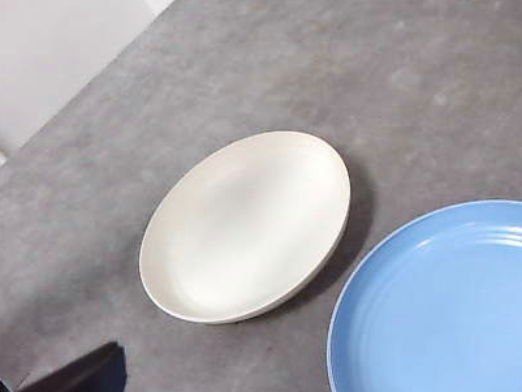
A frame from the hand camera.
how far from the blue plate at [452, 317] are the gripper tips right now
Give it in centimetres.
28.4 cm
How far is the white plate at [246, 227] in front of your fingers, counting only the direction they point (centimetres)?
38.6 cm
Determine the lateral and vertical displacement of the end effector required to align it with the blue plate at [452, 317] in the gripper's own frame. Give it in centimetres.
right 7.5 cm; down 13.3 cm
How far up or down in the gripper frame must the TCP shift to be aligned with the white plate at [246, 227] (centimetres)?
down 12.7 cm
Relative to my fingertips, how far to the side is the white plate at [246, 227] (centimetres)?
left 8.4 cm
